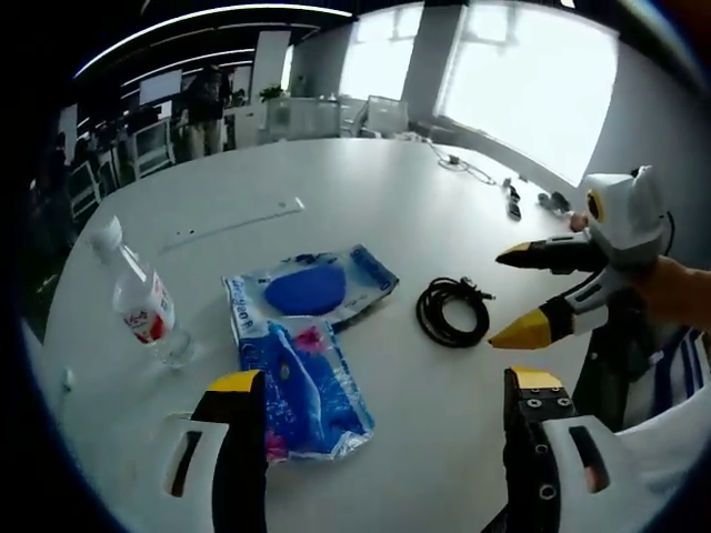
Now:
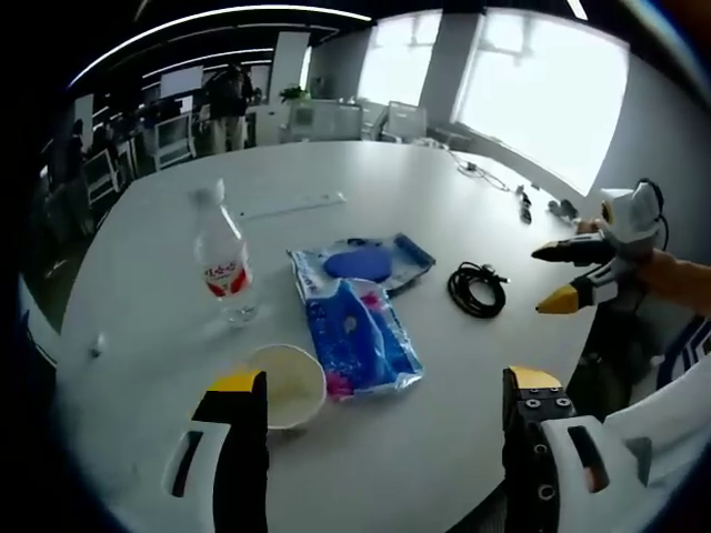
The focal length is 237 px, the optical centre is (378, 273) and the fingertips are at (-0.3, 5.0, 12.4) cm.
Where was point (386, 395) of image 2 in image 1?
[323, 463]
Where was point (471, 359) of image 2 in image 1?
[439, 406]
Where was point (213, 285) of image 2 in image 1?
[135, 333]
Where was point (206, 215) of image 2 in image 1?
[110, 260]
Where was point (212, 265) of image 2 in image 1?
[126, 314]
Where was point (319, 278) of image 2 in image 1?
[257, 309]
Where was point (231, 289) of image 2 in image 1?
[152, 336]
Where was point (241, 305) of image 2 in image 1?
[170, 350]
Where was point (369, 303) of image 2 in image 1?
[309, 343]
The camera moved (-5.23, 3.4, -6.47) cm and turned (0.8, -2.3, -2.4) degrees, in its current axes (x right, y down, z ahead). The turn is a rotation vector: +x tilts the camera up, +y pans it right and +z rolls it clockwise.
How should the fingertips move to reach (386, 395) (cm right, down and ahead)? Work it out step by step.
Match in image 1: (323, 463)
Lens distortion: too large to triangulate
Estimated depth: about 22.9 cm
Right of the camera: about 0.8 cm
Down from the camera: about 13.0 cm
Offset = (right, down, depth) - fingertips = (0.8, 13.0, 22.9) - (-0.3, 5.0, 12.4) = (1.1, 8.0, 10.5) cm
Would closing now pinch that exact spot? no
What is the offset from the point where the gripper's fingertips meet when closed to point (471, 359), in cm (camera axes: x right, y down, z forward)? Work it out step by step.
Match in image 1: (439, 406)
Lens distortion: too large to triangulate
Estimated depth: about 27.9 cm
Right of the camera: about 12.2 cm
Down from the camera: about 11.2 cm
Offset = (right, down, depth) - fingertips = (12.2, 11.2, 27.9) - (-0.3, 5.0, 12.4) = (12.5, 6.2, 15.5) cm
Would closing now pinch that exact spot? no
